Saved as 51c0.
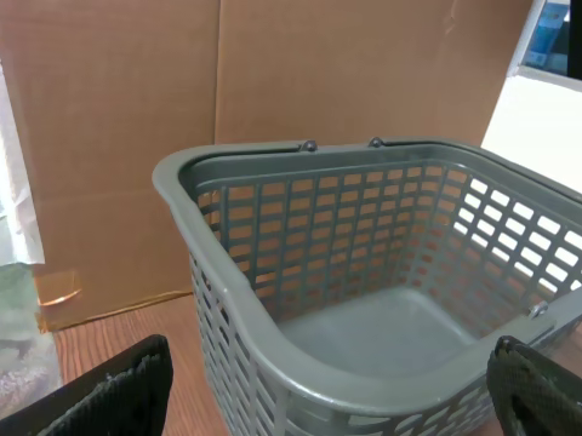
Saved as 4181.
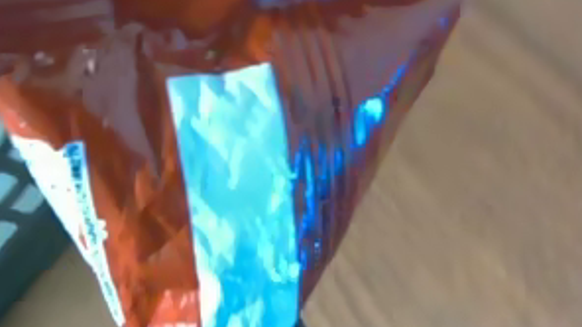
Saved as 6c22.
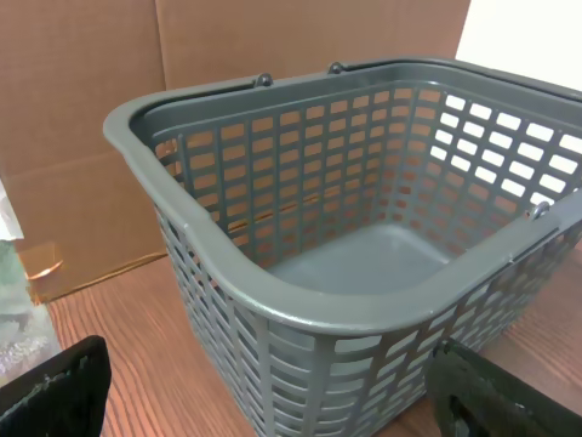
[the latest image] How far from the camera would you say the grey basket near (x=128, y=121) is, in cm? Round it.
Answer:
29
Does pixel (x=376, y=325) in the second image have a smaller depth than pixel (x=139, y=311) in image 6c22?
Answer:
Yes
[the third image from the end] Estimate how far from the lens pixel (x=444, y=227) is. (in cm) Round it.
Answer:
56
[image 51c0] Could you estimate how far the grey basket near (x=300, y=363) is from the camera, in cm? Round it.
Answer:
18
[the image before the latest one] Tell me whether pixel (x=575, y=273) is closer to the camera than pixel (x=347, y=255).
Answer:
Yes
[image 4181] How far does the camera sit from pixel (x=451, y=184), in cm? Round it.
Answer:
27
